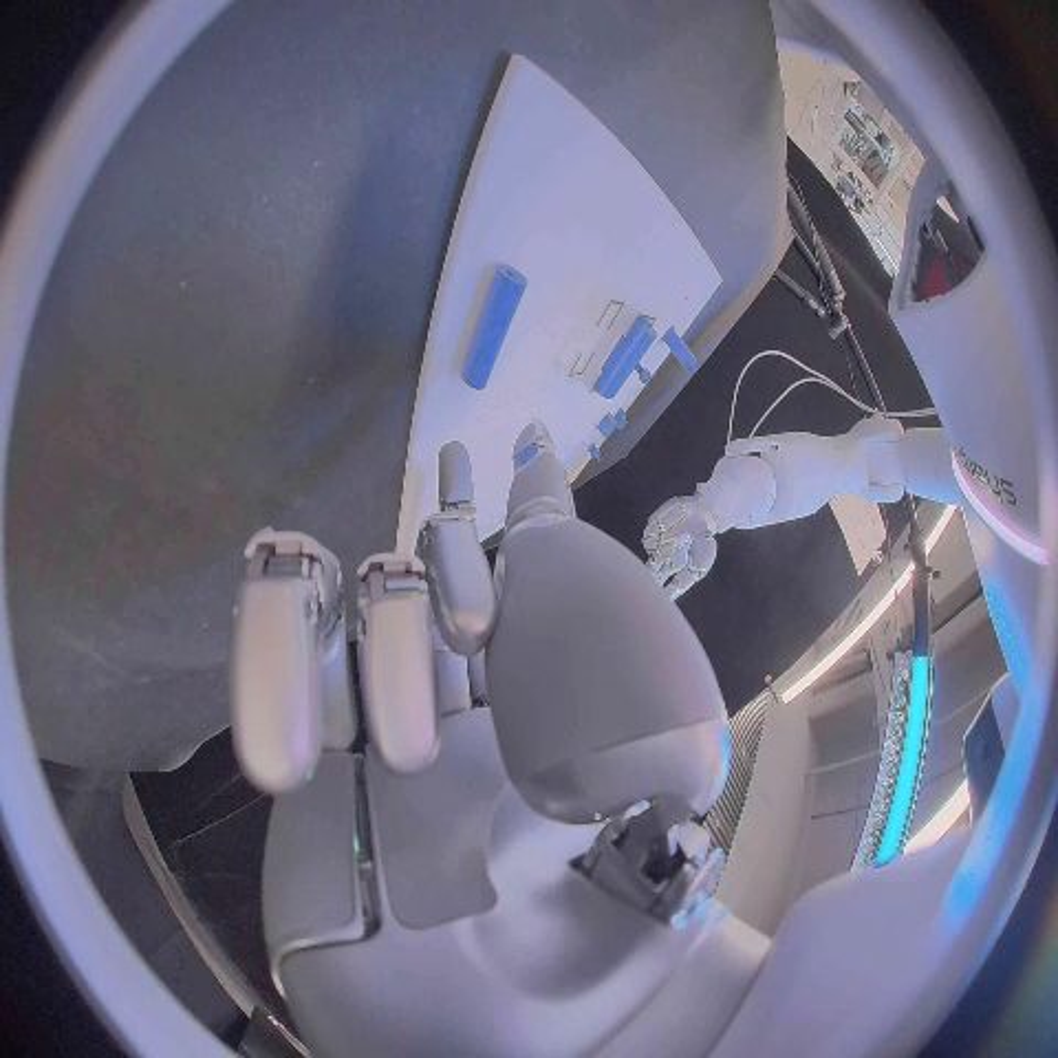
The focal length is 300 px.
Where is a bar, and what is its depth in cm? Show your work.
Location: (494, 325)
Edges: (474, 385), (513, 270)
Size in the image = √((513 − 474)² + (385 − 270)²) = 121 px
Real size ≈ 4.7 cm
Distance = focal length × real size / size in the image = 300 × 4.7 / 121 = 11.7 cm
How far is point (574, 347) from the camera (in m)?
0.194
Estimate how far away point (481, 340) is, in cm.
12.5
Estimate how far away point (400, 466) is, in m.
0.179
